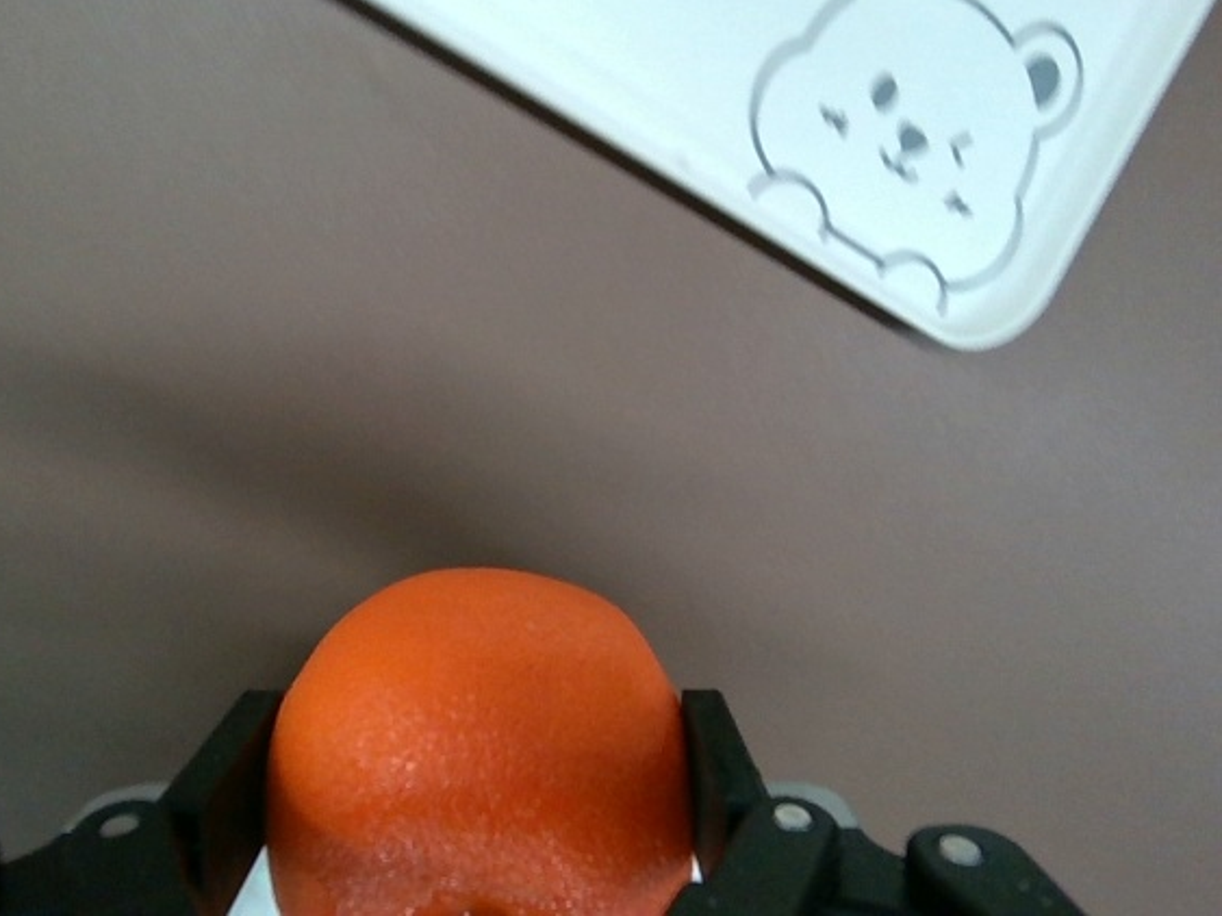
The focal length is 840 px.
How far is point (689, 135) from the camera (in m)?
0.241
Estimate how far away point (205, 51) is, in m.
0.208
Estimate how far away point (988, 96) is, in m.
0.264
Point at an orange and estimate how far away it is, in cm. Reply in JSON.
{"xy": [480, 752], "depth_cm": 12.4}
